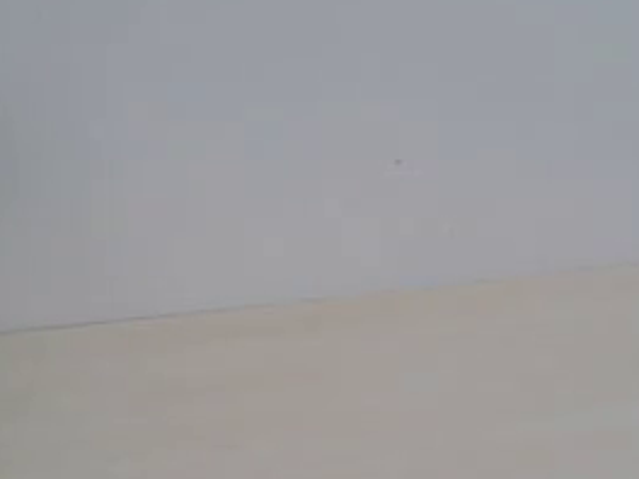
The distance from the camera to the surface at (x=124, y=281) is seventy centimetres.
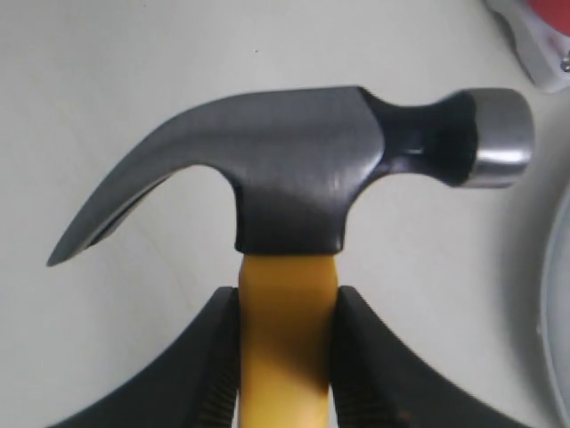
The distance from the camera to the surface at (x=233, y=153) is nine centimetres.
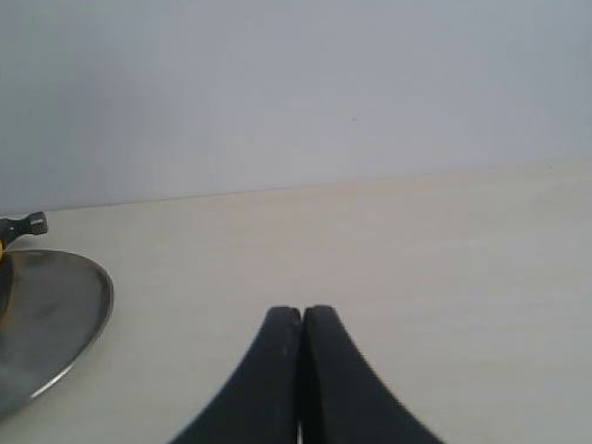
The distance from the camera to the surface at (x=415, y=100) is sixty-six centimetres.
